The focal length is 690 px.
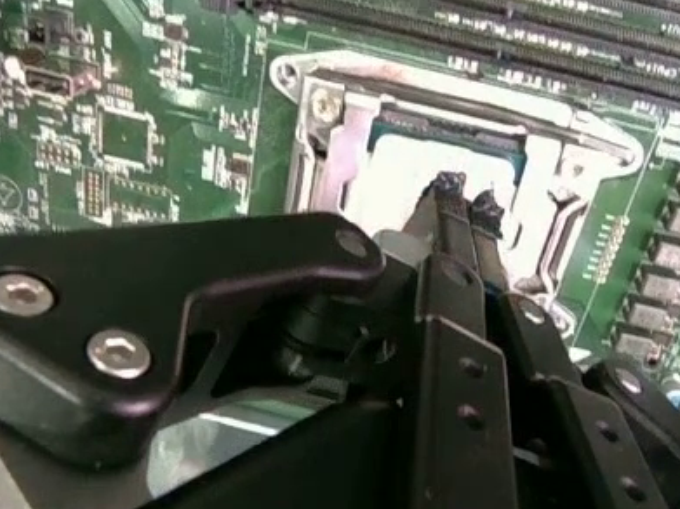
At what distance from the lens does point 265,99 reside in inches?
7.67

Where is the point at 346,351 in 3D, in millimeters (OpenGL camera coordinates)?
(1, -15, -108)

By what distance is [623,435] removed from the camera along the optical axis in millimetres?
90

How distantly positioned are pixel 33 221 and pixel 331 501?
188 mm

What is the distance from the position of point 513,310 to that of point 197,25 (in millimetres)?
121

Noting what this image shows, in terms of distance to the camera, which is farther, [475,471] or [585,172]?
[585,172]

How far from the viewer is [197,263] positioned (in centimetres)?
9.2

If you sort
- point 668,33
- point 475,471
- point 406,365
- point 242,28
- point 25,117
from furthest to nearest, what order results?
point 25,117
point 242,28
point 668,33
point 406,365
point 475,471

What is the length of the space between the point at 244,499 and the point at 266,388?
37 millimetres

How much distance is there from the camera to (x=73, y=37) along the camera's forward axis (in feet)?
0.65

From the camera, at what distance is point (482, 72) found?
17.8cm

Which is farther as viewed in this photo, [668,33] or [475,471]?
[668,33]

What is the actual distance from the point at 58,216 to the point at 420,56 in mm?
126

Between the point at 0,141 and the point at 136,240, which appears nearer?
the point at 136,240

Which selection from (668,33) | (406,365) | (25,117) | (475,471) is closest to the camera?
(475,471)

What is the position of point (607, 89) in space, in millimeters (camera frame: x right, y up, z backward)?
(69, 43, -174)

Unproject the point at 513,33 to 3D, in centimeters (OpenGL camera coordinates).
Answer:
(4.4, 5.6, -17.2)

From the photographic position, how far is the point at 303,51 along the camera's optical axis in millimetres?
187

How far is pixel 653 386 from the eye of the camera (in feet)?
0.38

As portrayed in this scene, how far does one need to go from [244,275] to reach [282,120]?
11.0 centimetres

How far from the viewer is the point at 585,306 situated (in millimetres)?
204

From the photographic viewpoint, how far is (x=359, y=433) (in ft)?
0.27

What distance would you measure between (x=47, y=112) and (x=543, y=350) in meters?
0.17
